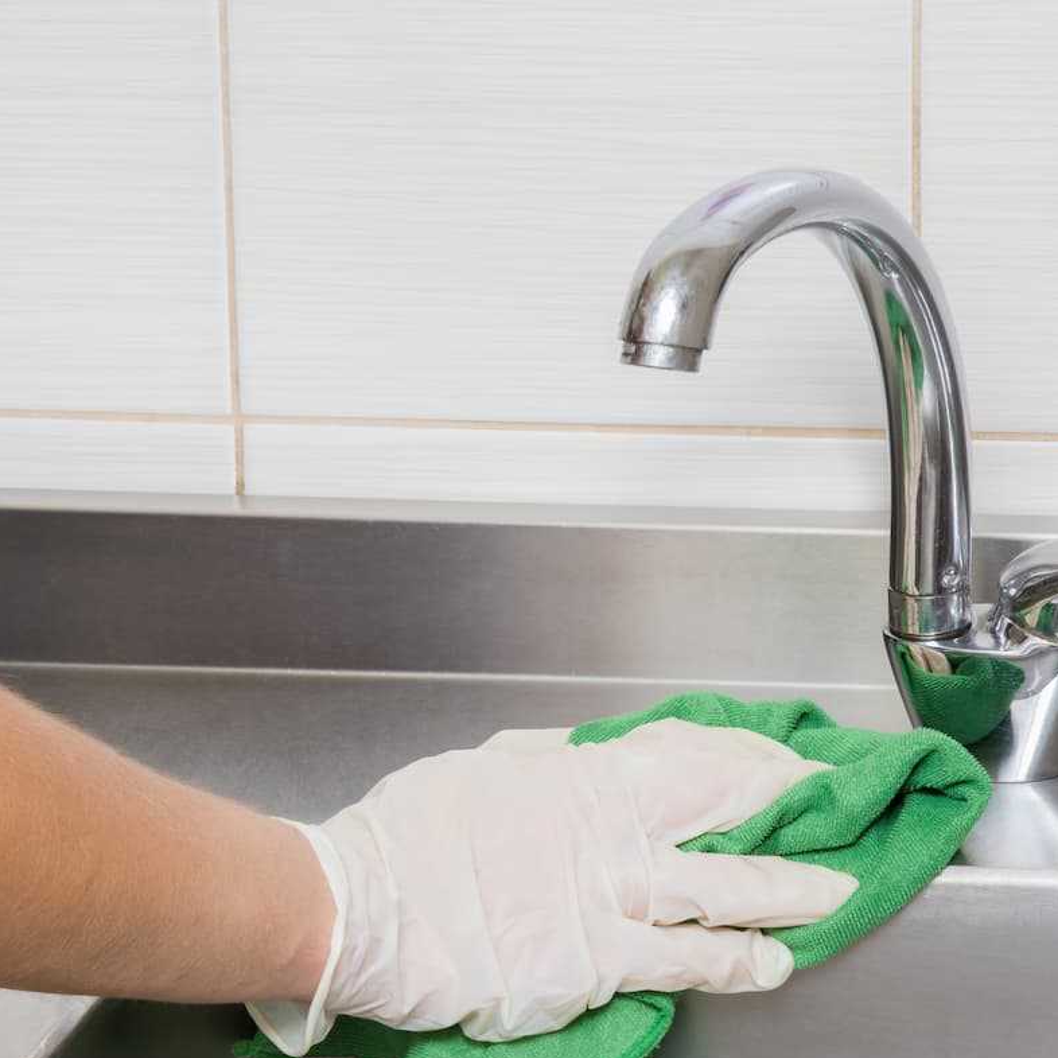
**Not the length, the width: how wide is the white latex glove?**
about 9.2 cm

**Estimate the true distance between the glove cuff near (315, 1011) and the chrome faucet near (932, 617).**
about 30.8 cm

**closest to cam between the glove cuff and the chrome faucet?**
the glove cuff

